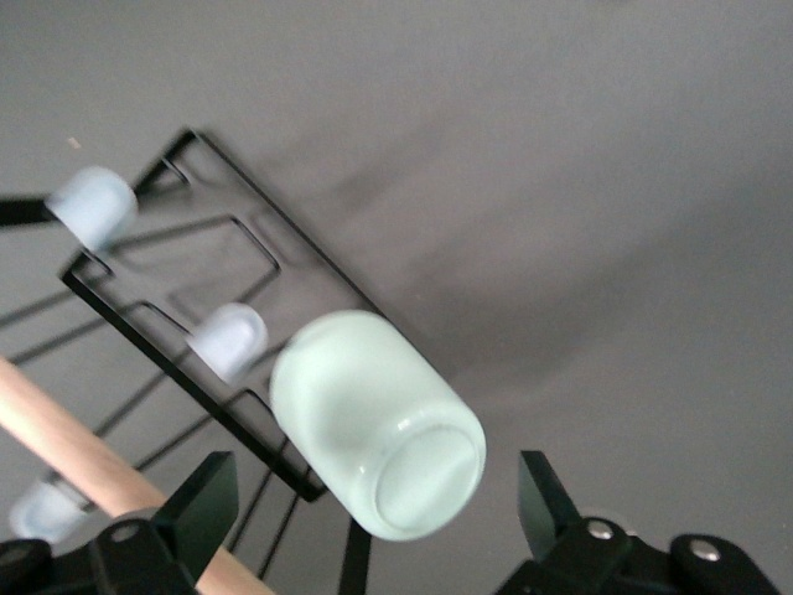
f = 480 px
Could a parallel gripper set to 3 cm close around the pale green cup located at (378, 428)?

Nope.

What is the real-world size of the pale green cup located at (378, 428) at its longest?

9.2 cm.

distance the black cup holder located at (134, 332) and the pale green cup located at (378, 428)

23.5 cm.

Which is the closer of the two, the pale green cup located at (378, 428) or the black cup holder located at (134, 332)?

The pale green cup.

